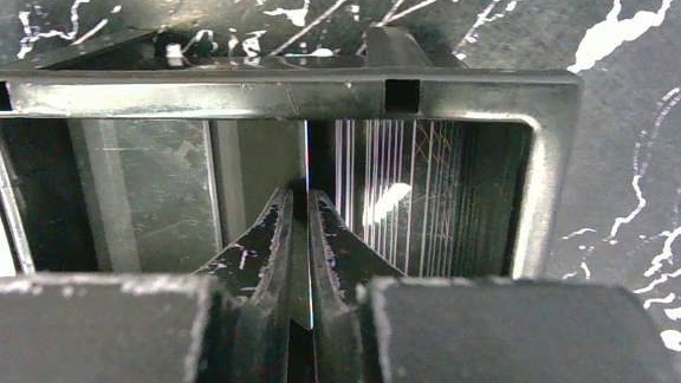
Distance to the camera of the thin credit card at <306, 161>, compared with the black tray at <279, 95>: farther.
Looking at the image, the thin credit card at <306, 161> is positioned relative to the black tray at <279, 95> in this vertical direction: down.
